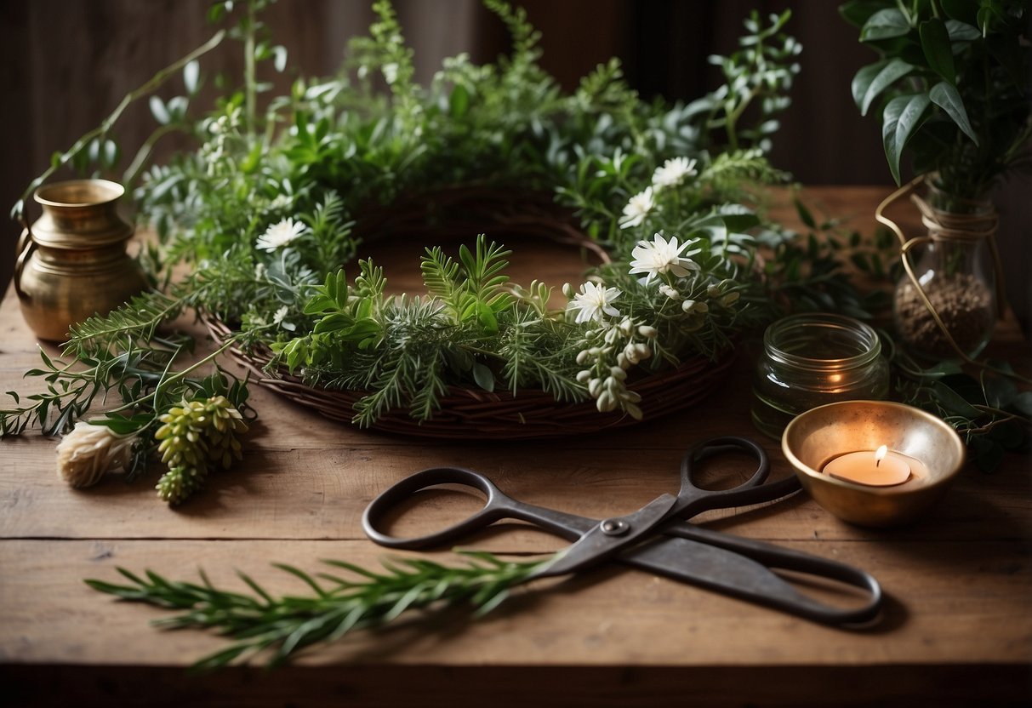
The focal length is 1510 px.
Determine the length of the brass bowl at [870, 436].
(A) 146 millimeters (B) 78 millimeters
(B)
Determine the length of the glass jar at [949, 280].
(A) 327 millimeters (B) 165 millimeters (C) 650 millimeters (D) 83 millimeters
(D)
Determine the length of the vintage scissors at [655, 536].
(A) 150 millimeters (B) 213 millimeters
(B)
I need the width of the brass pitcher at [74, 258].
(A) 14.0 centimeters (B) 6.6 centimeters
(B)
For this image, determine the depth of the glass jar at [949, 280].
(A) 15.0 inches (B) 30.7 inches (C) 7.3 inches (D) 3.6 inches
(B)
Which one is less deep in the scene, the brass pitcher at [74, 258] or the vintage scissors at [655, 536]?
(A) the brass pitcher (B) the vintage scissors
(B)
